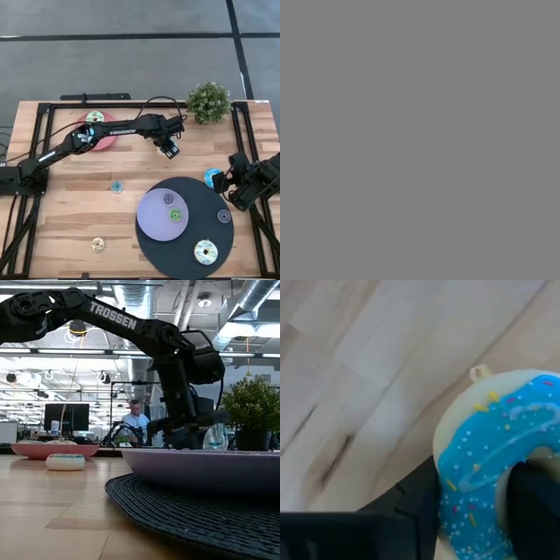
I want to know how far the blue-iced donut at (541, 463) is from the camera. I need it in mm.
84 mm, roughly.

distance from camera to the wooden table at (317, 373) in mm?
Approximately 112 mm.

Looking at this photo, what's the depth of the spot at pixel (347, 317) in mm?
About 109 mm from the camera.

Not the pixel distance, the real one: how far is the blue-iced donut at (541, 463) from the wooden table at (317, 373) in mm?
roughly 96 mm

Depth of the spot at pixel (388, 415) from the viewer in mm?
I'd say 110 mm.

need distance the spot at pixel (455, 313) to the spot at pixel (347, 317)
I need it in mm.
I get 45 mm.

